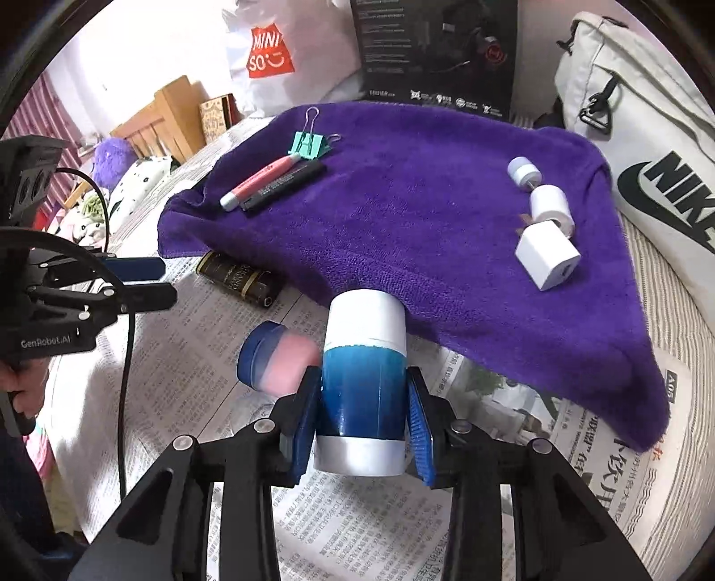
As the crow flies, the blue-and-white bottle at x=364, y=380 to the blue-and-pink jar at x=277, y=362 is 5 centimeters.
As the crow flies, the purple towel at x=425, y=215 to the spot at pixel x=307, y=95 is 30 centimeters.
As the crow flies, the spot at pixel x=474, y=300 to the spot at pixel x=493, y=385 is 5 centimeters.
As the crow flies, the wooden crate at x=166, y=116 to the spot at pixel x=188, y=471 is 100 centimeters.
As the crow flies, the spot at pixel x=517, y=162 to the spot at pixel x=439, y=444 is 21 centimeters.
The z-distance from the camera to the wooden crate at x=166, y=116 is 55 centimeters.
